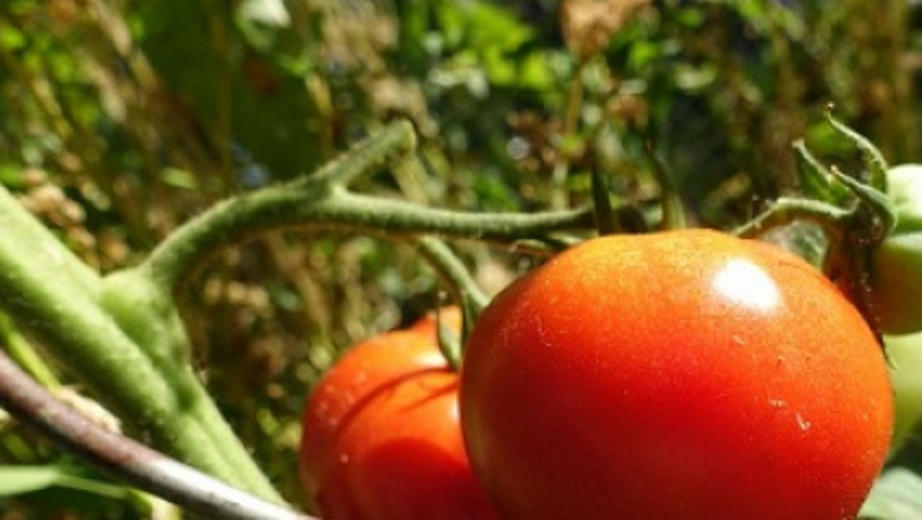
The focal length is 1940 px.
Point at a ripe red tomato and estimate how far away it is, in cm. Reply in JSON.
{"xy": [675, 414], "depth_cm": 26.3}
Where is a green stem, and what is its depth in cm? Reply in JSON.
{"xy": [338, 212], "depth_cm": 29.5}
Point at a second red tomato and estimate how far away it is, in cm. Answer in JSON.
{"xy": [414, 473], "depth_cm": 30.8}
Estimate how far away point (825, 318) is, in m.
0.27
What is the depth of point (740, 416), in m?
0.26
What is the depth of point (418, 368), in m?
0.32
